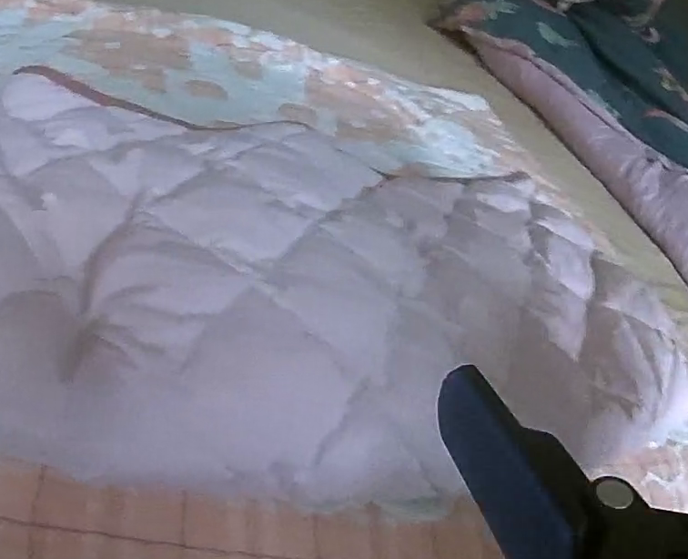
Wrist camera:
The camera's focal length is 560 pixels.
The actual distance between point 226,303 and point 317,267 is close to 5.9 centimeters.
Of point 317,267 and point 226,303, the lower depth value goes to point 226,303.
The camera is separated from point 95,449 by 20.8 centimeters.
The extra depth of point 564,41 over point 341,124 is 51.7 centimeters.
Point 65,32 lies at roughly 64.4 centimeters from the camera.
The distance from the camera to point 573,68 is 112.4 centimeters.
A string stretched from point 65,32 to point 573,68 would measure 103.3 centimeters.
